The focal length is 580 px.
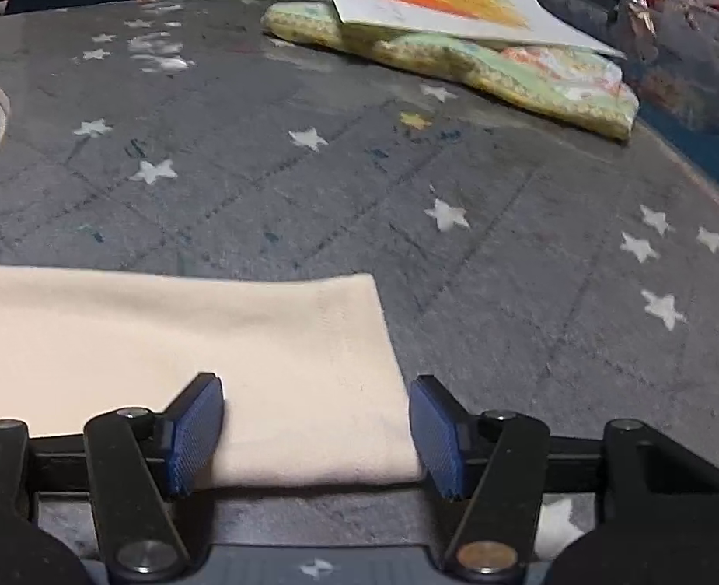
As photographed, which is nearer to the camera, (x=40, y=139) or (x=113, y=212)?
(x=113, y=212)

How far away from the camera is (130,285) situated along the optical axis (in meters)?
0.197

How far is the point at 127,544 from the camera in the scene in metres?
0.057

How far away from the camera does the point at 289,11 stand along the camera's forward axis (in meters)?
0.436

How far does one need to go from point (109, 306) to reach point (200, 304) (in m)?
0.032

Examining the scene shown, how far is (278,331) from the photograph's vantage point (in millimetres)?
194

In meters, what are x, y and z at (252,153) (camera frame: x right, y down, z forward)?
(-0.056, -0.072, 0.294)

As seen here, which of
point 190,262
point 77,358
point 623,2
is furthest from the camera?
point 623,2

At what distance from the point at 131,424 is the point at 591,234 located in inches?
9.55

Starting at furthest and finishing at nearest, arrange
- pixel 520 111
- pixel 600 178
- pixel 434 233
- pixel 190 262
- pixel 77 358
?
pixel 520 111 > pixel 600 178 > pixel 434 233 > pixel 190 262 > pixel 77 358

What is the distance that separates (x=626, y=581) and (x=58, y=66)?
18.17 inches

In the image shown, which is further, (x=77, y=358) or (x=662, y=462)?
(x=77, y=358)

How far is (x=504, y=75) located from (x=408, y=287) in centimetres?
23.6

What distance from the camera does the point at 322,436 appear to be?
163mm

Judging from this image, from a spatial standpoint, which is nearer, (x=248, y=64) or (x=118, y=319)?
(x=118, y=319)

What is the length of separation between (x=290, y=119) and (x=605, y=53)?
1.112 feet

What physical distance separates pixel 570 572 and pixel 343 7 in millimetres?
424

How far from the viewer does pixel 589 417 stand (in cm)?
18.7

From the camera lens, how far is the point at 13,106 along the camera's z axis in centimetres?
31.8

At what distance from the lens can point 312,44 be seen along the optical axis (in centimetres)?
44.3

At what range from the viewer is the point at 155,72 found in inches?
14.69

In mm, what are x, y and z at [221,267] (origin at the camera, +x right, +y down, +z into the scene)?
(-54, -9, 223)

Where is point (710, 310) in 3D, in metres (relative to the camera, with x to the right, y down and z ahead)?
(0.167, 0.011, 0.239)
